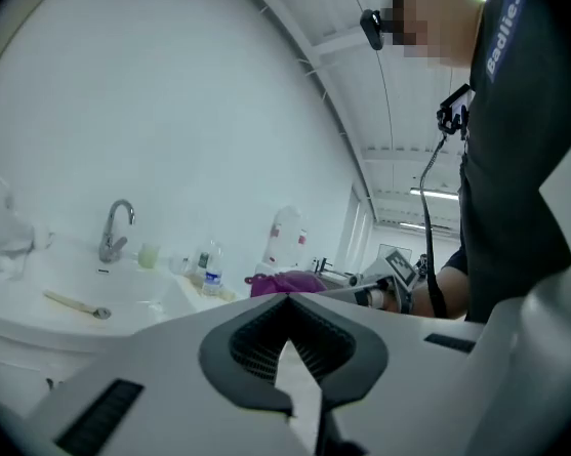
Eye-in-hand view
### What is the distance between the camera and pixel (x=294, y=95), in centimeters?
114.2 centimeters.

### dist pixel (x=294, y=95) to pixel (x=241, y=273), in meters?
It's about 1.595 meters.

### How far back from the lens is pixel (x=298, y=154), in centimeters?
Looks like 135.5 centimeters.

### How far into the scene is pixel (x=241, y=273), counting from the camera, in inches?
It's roughly 42.4 inches from the lens.

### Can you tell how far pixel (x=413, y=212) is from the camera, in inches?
Roughly 165.1 inches from the viewpoint.

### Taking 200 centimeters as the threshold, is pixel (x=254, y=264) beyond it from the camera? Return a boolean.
false

